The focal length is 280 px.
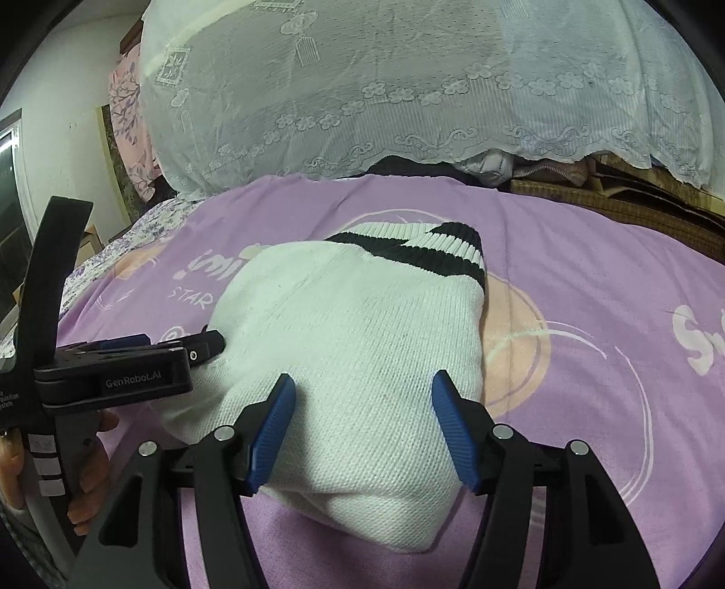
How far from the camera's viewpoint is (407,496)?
0.272ft

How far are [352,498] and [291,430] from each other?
3.7 centimetres

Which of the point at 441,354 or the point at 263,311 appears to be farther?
the point at 263,311

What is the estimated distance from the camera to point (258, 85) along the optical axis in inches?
19.14

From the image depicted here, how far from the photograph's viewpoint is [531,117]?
0.340 meters

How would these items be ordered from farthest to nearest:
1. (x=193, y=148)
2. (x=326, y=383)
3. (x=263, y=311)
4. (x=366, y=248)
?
(x=193, y=148) > (x=366, y=248) > (x=263, y=311) > (x=326, y=383)

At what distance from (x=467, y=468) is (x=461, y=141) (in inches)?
21.60

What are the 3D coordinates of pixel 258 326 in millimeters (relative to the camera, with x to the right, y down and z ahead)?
(-67, 12, 167)

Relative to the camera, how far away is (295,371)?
12.8 cm

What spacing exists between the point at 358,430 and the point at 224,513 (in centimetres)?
6.4

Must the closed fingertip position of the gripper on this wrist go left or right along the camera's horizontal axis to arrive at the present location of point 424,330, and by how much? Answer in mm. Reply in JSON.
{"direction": "right", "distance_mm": 30}

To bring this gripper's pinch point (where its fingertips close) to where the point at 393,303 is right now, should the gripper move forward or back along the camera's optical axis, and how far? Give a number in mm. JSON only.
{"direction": "forward", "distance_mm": 34}

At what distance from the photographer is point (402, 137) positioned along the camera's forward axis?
49.4 cm

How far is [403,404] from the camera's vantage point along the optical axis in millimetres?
108

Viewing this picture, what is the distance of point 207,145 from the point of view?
62.6cm

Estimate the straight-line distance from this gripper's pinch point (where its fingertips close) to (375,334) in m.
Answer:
0.026

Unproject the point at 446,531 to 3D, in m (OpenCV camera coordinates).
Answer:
(0.035, 0.097, 0.089)

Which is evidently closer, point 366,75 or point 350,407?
point 350,407

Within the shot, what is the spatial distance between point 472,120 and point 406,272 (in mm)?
426

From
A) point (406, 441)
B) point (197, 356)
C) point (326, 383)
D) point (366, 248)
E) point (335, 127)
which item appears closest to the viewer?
point (406, 441)

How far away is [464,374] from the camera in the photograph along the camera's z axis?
0.126 meters

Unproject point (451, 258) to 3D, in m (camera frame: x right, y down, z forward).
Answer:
(0.066, -0.038, 0.202)

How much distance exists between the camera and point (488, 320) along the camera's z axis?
0.635ft

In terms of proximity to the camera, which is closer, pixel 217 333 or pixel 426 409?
pixel 426 409

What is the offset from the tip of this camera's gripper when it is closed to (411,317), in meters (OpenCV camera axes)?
(0.025, -0.031, 0.023)

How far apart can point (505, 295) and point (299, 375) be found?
174 mm

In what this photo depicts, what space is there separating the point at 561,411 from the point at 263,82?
2.591 ft
